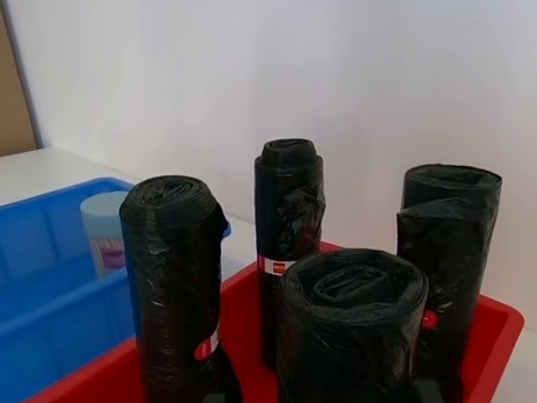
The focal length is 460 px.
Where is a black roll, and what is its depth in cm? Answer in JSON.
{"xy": [351, 303], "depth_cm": 13.2}
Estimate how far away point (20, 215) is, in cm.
39.4
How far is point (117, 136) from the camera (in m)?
0.633
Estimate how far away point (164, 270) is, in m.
0.187
